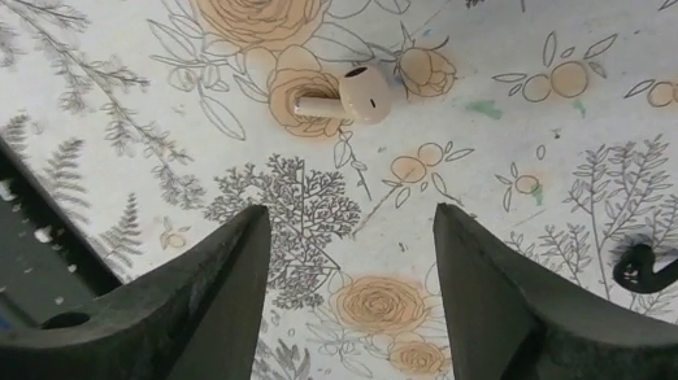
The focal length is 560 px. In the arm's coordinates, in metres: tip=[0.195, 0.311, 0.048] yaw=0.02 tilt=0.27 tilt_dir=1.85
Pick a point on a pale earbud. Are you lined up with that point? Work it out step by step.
Pale earbud: pixel (363, 105)
Spot straight below the gripper: (362, 122)
Offset right in the image ≈ 0.000 m
Offset up in the image ≈ 0.011 m
Image right, in the arm's axes = (cos(yaw), sin(yaw)) = (cos(0.02), sin(0.02)) = (1.000, 0.020)
Image up, in the arm's axes = (-sin(yaw), cos(yaw)) = (-0.020, 1.000)
Move = offset right × image right + offset up × image up = 0.000 × (1.000, 0.020) + 0.011 × (-0.020, 1.000) = (0.000, 0.011) m
Goal = tip + move = (0.195, 0.311) + (0.000, 0.011) = (0.195, 0.322) m
Length of the move = √(0.000² + 0.011²) = 0.011 m
Lined up (within 0.02 m)? 0.011 < 0.02, so yes
